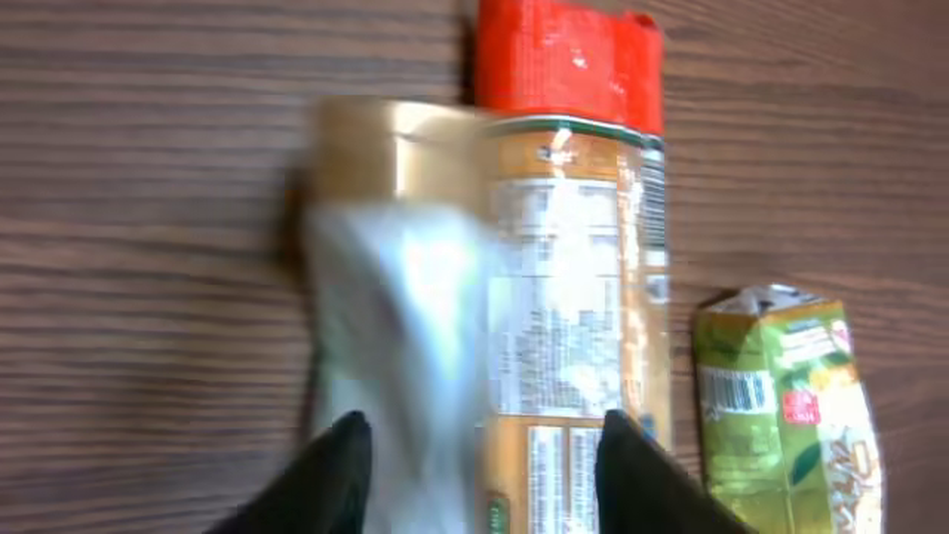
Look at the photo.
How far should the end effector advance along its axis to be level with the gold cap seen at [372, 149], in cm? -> The gold cap seen at [372, 149]: 7 centimeters.
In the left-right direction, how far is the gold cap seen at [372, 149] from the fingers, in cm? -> 3 centimeters to the left, roughly.
